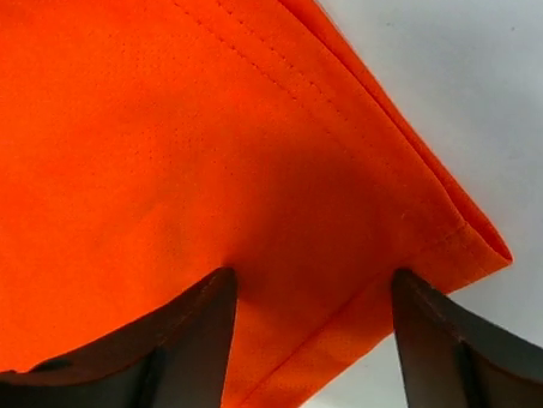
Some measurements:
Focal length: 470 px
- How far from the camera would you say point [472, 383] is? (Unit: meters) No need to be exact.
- Approximately 0.07 meters.
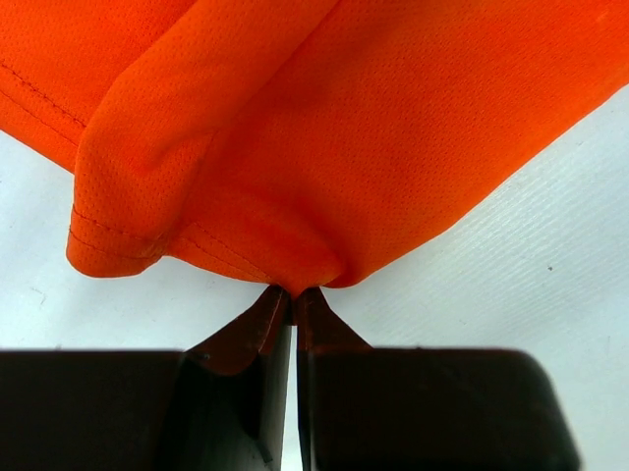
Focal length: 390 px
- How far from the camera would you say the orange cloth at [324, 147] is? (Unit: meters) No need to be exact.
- Approximately 0.12 meters.
